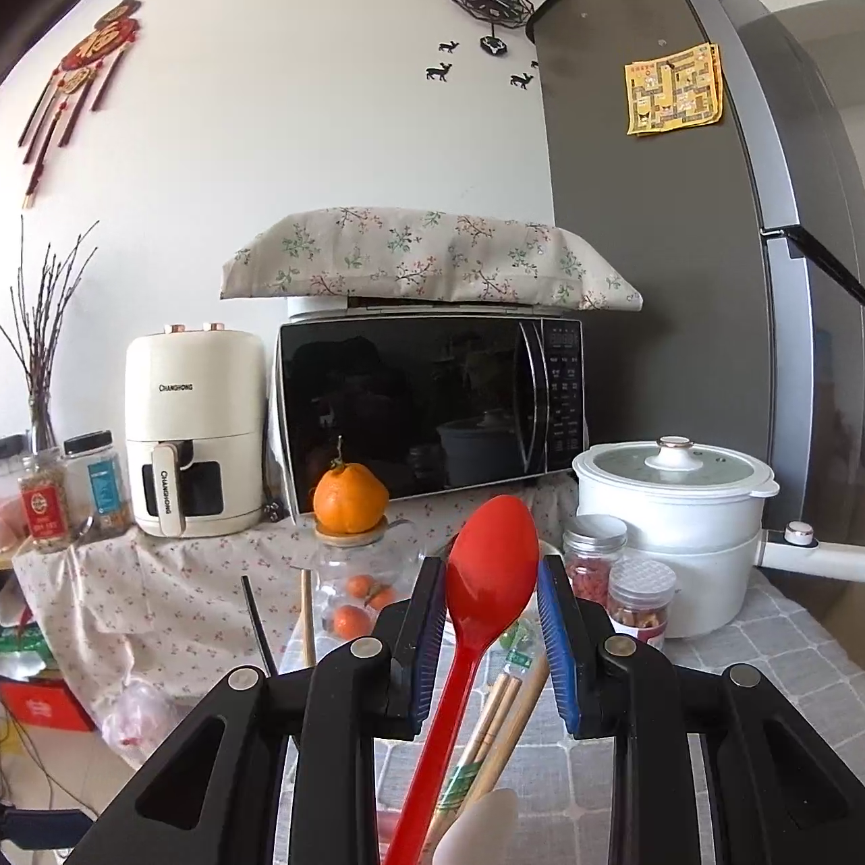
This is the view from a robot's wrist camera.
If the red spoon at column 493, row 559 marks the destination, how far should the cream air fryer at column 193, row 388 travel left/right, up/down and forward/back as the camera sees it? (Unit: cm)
right: 39.6, down: 12.6, back: 31.7
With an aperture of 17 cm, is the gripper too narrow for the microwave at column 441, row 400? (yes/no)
Yes
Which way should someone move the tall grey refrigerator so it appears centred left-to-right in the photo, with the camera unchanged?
left
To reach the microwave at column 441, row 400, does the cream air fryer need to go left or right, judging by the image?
right
